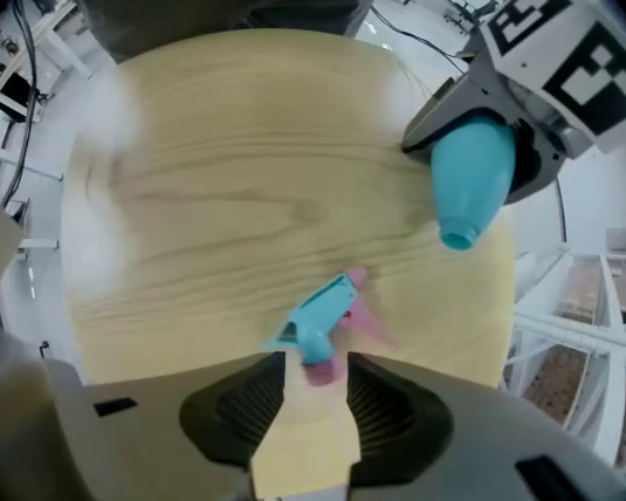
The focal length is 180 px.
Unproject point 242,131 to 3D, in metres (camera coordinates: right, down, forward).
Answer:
(-0.062, -0.108, 0.139)

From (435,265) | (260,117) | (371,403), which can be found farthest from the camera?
(435,265)

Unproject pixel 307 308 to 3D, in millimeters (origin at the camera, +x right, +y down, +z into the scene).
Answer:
(-4, 43, 125)

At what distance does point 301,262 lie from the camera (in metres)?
0.145

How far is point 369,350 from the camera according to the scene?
151mm

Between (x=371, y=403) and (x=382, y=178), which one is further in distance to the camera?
(x=382, y=178)

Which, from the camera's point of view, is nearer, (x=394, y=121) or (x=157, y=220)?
(x=157, y=220)

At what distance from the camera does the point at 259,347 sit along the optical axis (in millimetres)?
134

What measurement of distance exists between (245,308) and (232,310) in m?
0.011

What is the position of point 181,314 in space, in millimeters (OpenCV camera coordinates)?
(-112, 52, 123)

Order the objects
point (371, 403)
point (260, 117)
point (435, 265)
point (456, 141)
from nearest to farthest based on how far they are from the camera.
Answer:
point (371, 403) → point (456, 141) → point (260, 117) → point (435, 265)

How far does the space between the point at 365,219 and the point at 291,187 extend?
0.232 feet

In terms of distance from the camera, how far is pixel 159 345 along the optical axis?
116 mm

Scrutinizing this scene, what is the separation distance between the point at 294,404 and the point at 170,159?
25.9 cm

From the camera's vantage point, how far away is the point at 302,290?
0.472 ft

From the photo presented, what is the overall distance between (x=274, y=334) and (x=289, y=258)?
0.066 metres

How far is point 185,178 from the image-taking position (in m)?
0.130

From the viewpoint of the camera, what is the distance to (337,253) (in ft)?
0.495

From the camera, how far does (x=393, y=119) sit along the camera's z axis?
0.547ft

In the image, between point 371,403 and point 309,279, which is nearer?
point 371,403

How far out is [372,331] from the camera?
0.153 metres

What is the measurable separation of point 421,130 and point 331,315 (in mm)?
180

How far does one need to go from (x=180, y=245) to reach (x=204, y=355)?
0.320 feet
